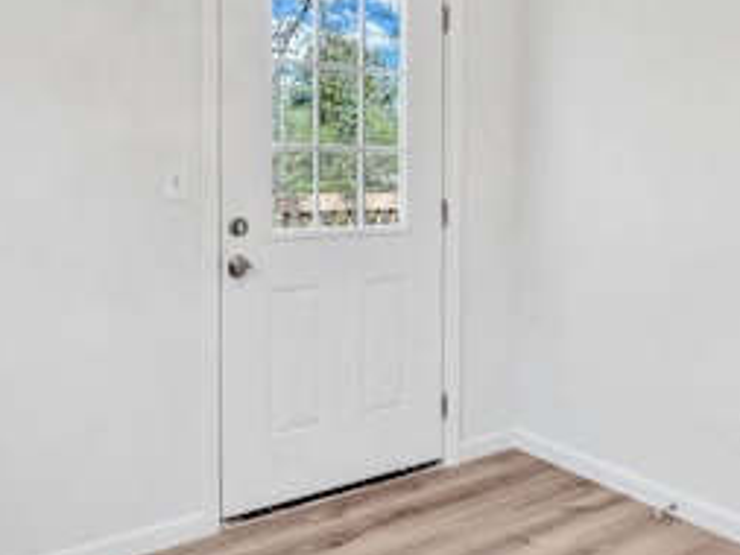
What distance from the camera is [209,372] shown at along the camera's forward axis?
9.43 ft

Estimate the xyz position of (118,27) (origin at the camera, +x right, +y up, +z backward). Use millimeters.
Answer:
(-769, 797, -2577)

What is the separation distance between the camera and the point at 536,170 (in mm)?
3399

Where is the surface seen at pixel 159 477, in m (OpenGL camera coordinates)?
(-0.66, -0.63, -2.84)

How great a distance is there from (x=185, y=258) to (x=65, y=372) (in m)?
0.49

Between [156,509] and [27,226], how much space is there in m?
1.01

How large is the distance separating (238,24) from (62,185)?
0.78m

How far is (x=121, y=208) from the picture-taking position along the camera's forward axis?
266 cm

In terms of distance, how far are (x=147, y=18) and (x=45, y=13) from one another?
0.29 meters

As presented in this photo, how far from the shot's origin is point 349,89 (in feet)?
9.87

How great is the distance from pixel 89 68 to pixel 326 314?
1181 millimetres

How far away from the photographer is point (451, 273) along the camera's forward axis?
3.36m

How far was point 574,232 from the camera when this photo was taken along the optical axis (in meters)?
3.23

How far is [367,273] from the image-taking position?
3170 mm

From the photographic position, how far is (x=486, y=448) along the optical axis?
11.7ft

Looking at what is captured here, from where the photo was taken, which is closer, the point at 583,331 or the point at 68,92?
the point at 68,92

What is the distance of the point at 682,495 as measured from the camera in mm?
2859

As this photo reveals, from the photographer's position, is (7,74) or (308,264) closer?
(7,74)

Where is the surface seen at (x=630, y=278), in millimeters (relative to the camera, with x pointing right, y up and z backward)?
(1009, 2, -2983)

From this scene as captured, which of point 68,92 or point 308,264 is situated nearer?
point 68,92

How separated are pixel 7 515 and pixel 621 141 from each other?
2368 mm
